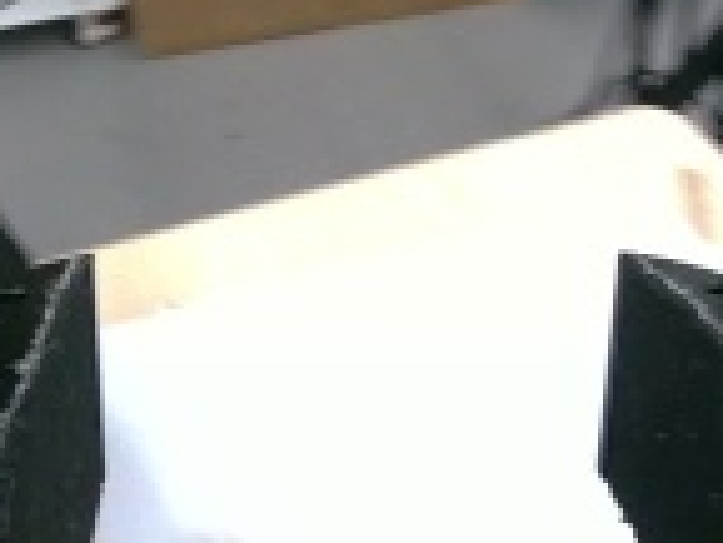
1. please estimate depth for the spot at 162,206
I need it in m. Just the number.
1.724
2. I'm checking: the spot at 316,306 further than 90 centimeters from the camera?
no
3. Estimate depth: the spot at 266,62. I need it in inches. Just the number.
80.9
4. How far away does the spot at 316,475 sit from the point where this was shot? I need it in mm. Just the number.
458
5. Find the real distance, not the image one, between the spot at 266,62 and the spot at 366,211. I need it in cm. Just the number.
151.5
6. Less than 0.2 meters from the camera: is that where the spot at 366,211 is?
no
